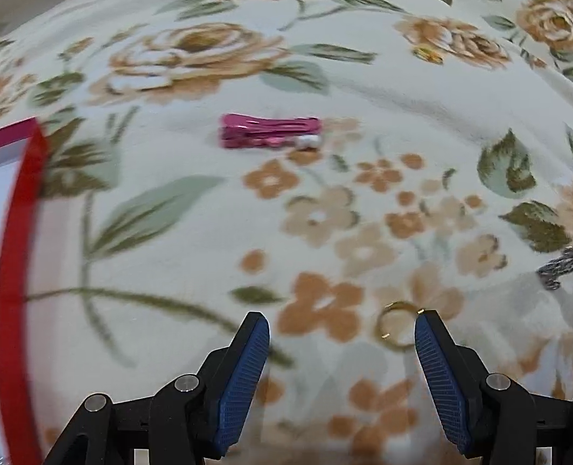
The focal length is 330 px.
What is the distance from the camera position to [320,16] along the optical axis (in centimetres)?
27.8

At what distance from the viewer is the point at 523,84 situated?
0.262 metres

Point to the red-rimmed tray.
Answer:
(11,253)

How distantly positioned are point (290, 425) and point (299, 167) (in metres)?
0.130

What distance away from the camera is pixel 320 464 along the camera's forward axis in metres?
0.103

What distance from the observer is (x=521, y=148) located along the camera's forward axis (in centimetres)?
19.7

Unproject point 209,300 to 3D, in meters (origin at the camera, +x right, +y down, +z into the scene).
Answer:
(-0.035, 0.030, 0.143)

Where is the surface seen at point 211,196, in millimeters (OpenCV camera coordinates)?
(-40, -18, 171)

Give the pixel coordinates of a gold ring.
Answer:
(397, 323)

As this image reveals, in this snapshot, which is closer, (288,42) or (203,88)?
(203,88)

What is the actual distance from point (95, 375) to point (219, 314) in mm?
67

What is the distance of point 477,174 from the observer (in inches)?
7.33

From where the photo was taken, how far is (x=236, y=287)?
0.147 meters

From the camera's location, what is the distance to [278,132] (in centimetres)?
18.7

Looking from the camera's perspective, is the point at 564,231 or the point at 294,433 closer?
the point at 294,433

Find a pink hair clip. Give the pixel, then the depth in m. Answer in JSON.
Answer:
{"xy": [271, 130], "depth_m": 0.187}

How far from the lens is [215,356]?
0.311ft

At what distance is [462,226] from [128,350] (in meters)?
0.179

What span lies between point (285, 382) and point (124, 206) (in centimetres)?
12.2

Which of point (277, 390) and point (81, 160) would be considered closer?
point (277, 390)
